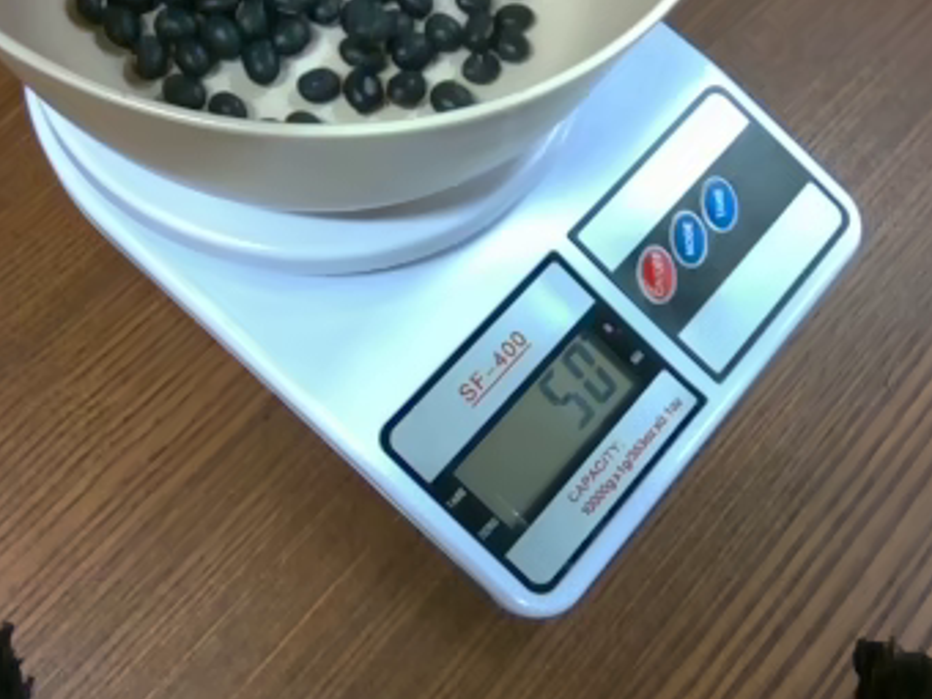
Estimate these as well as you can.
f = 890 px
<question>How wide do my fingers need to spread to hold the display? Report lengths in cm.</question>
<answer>roughly 2.0 centimeters</answer>
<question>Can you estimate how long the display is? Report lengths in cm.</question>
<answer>I'd guess 5.0 centimeters.</answer>
